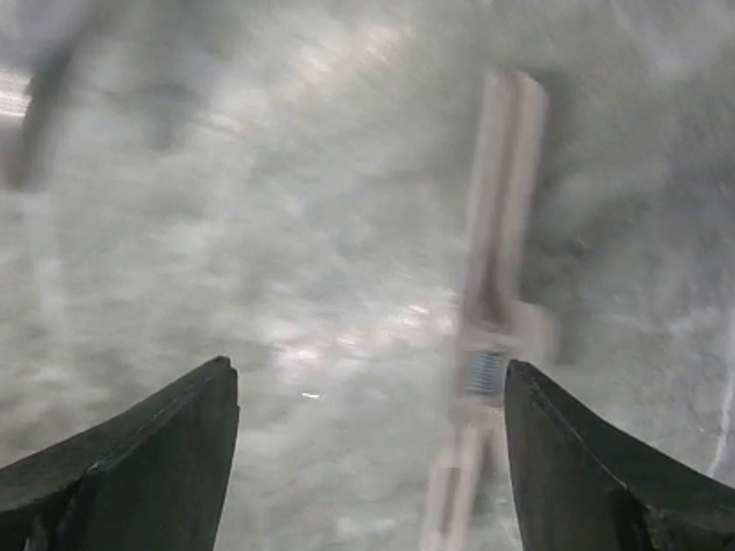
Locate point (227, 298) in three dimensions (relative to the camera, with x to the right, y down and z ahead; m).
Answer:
(-0.046, 0.008, 0.234)

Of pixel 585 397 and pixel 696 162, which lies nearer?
pixel 696 162

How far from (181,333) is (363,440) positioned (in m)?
0.07

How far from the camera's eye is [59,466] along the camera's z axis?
0.286ft

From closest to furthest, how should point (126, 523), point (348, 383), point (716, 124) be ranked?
point (126, 523)
point (716, 124)
point (348, 383)

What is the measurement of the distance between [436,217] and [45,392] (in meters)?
0.18

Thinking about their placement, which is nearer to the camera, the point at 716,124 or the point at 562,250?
the point at 716,124

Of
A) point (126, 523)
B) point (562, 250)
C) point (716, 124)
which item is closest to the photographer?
point (126, 523)

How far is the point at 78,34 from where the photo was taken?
21.9 centimetres

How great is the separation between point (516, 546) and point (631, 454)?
155 mm

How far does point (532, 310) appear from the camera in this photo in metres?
0.20

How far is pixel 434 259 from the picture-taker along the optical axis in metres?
0.21

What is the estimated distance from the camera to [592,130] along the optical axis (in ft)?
0.59

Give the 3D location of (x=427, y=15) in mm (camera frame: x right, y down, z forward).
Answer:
(16, -69, 184)

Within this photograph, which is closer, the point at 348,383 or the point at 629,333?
the point at 629,333

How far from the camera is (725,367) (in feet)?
0.62

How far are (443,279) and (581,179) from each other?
0.161 ft

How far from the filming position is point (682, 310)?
0.613 ft

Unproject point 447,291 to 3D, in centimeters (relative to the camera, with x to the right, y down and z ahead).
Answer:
(2.4, 0.5, 20.8)

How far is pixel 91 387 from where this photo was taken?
26.7 cm

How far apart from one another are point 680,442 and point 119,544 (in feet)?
0.55

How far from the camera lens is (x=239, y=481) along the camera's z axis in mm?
258

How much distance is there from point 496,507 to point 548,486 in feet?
0.43
